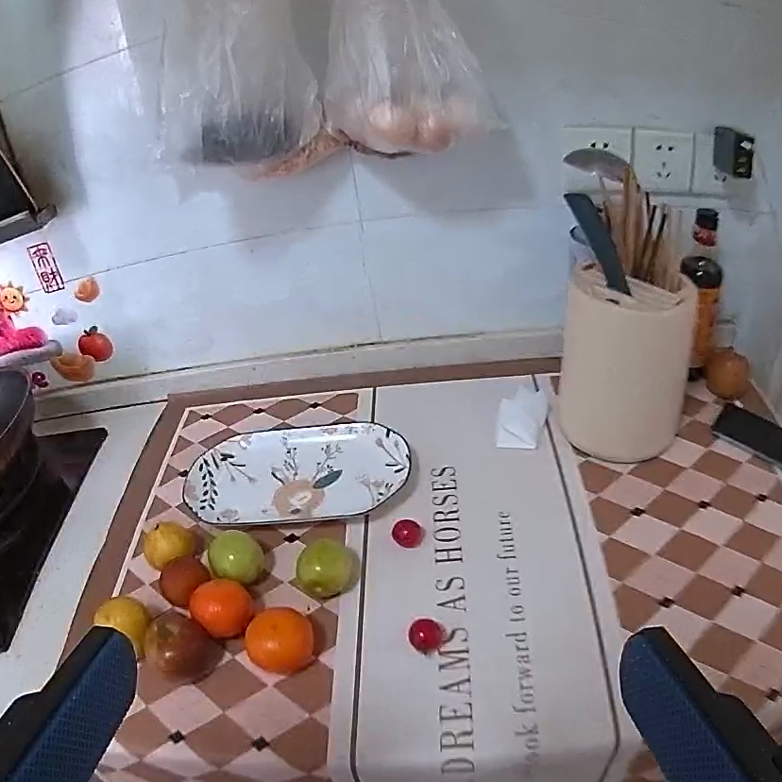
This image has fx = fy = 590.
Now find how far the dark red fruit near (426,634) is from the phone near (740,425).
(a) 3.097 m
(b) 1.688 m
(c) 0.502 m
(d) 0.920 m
(c)
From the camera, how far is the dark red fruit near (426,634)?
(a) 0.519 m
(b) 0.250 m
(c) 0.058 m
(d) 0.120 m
(a)
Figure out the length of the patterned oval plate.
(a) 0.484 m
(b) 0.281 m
(b)
